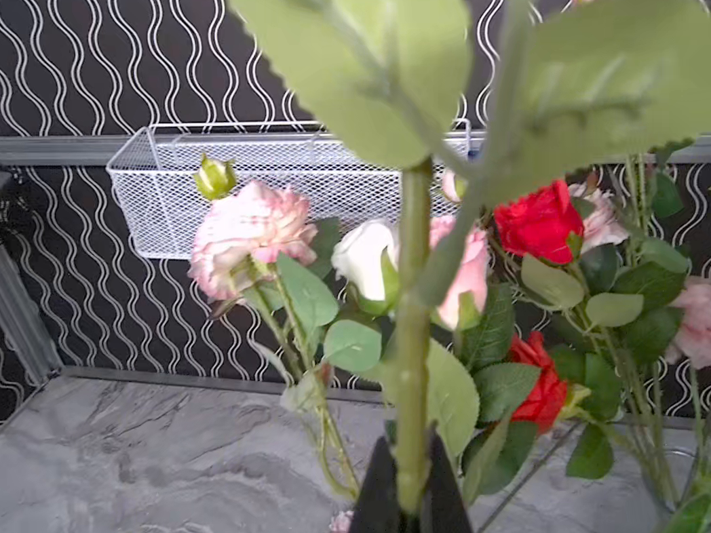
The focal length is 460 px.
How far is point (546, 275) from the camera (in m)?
0.30
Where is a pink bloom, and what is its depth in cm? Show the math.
Location: (256, 225)
Edge pixels: (191, 264), (309, 209)
Span in pixels = √((309 - 191)² + (264 - 209)²) = 130 px
True span ≈ 7.0 cm
Depth = focal length × true span / span in pixels = 460 × 7.0 / 130 = 24.8 cm
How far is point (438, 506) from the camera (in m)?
0.07
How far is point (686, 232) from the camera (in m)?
0.56
